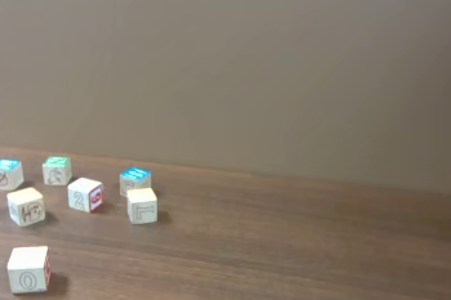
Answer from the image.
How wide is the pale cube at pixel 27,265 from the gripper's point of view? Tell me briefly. The width of the pale cube at pixel 27,265 is 0.034 m.
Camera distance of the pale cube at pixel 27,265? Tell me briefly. The depth of the pale cube at pixel 27,265 is 0.359 m.
